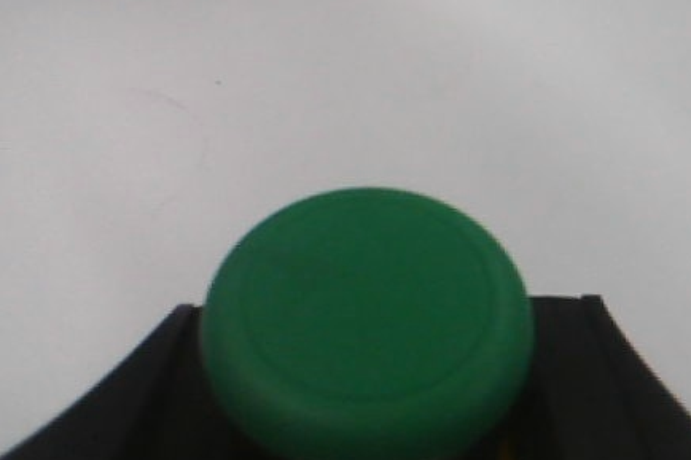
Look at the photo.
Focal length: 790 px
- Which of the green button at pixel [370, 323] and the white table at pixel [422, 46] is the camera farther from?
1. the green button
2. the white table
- 2
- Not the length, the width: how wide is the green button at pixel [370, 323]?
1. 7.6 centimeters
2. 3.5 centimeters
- 2
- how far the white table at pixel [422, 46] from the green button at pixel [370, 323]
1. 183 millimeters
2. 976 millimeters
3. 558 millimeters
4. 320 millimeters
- 1
